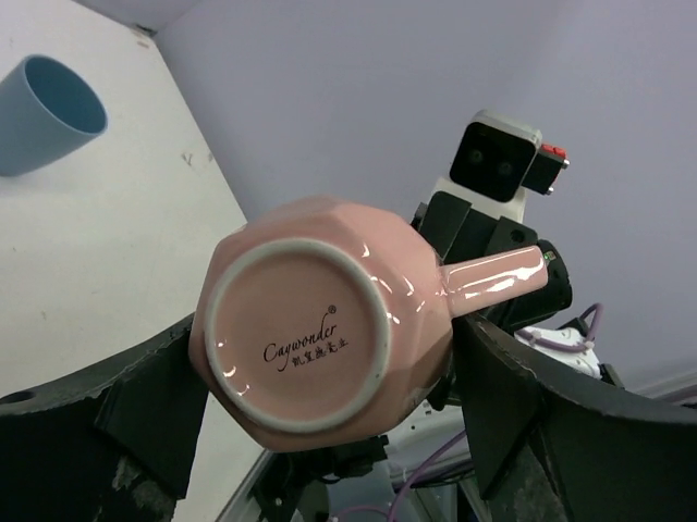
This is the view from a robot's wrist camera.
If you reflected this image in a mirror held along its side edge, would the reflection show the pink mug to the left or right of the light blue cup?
Left.

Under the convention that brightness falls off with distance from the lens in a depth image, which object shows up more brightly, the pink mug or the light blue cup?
The pink mug.

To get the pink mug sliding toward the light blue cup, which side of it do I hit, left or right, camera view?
Right.

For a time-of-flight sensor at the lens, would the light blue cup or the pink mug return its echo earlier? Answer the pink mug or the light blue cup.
The pink mug.

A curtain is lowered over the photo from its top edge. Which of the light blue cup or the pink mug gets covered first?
The light blue cup.

